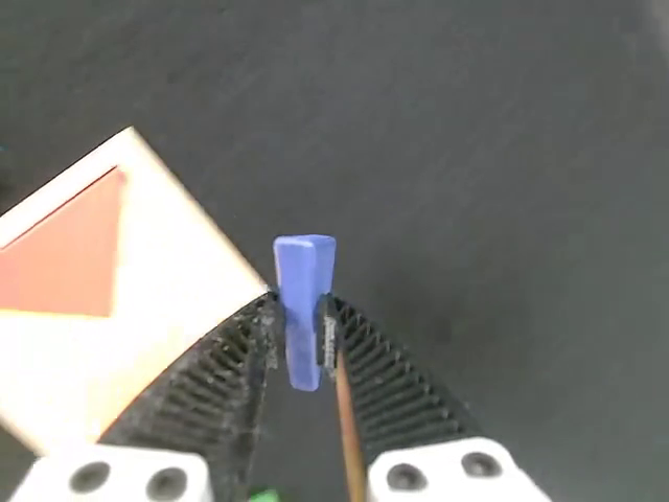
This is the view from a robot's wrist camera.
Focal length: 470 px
From the surface at (339,272) to the surface at (134,83) it is 132 mm.
The surface at (339,272) lies at roughly 250 mm from the camera.
As the crow flies, the surface at (415,289) to the surface at (596,17) is 193 mm.
In camera coordinates, the surface at (609,133) has a depth of 291 mm.
